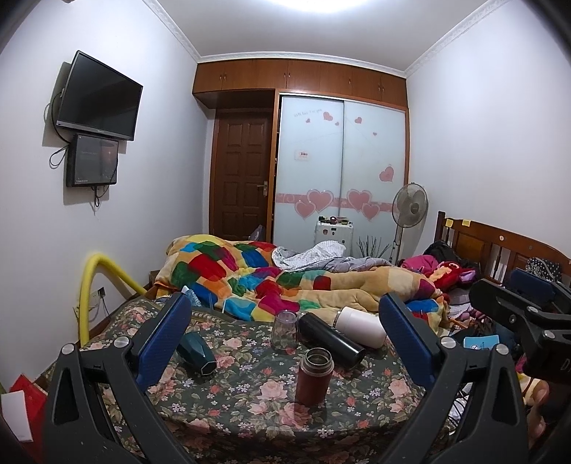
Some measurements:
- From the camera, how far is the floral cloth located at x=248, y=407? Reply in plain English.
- In camera coordinates, the floral cloth located at x=248, y=407 has a depth of 0.33 meters.
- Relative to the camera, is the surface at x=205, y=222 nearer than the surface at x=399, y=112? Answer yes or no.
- no
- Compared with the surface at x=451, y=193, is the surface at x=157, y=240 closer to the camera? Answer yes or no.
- no
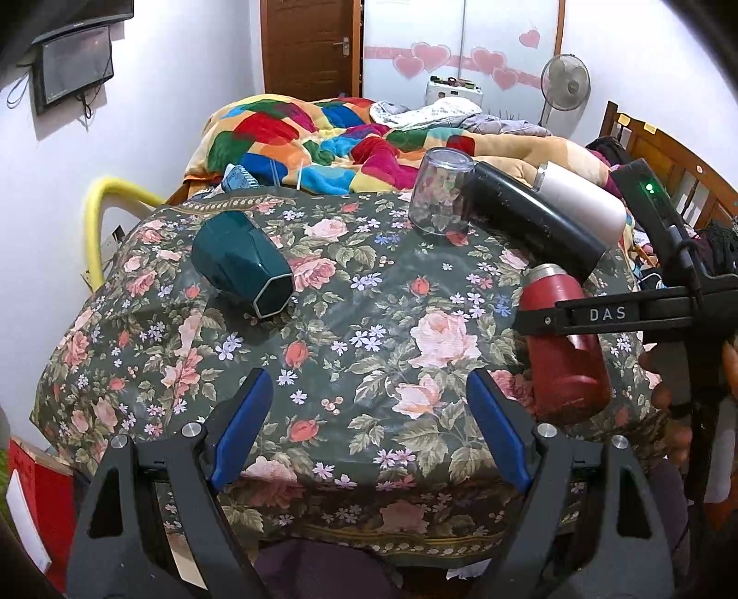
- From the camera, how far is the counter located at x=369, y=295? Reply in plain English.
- In camera coordinates, the counter located at x=369, y=295 has a depth of 0.26 meters.
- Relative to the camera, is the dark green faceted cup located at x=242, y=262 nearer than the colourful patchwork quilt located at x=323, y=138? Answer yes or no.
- yes
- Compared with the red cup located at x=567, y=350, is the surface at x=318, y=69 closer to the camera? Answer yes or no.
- no
